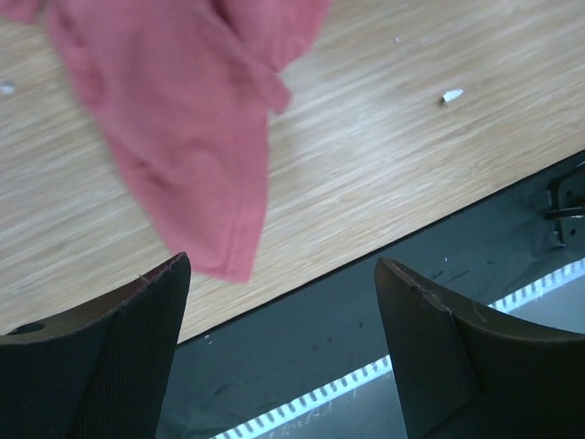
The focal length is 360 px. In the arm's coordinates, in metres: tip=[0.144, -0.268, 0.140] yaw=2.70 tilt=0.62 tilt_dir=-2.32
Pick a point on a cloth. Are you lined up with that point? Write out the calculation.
Cloth: pixel (175, 78)
Going straight down, the gripper lands at: (249, 198)
Offset right in the image ≈ -0.047 m
Offset up in the image ≈ 0.083 m
Image right, in the arm's axes = (cos(yaw), sin(yaw)) = (cos(2.70), sin(2.70)) = (-0.904, 0.427)
Image up, in the arm's axes = (-sin(yaw), cos(yaw)) = (-0.427, -0.904)
Move = offset right × image right + offset up × image up = -0.047 × (-0.904, 0.427) + 0.083 × (-0.427, -0.904) = (0.007, -0.095) m
Goal = tip + move = (0.144, -0.268) + (0.007, -0.095) = (0.151, -0.363) m
Distance to move = √(0.007² + (-0.095)²) = 0.095 m
Lined up (within 0.02 m)? 0.095 ≥ 0.02, so no
